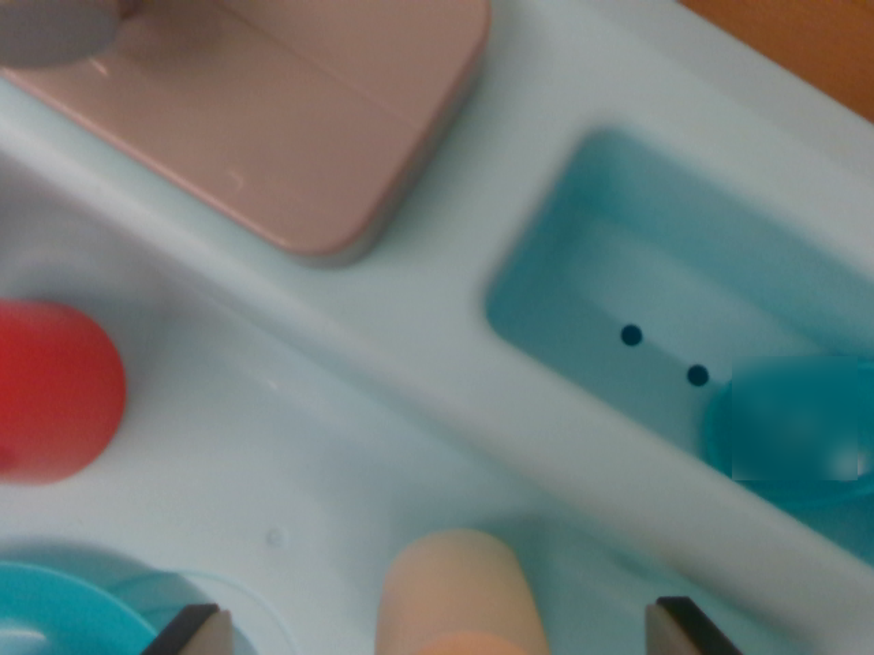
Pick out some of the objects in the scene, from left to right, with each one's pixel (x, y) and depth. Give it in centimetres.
- blue plastic bowl: [43, 612], 17.8 cm
- red plastic cup: [63, 385], 16.4 cm
- beige plastic cup: [462, 591], 13.4 cm
- toy sink: [628, 202], 16.0 cm
- blue plastic bowl: [717, 426], 17.1 cm

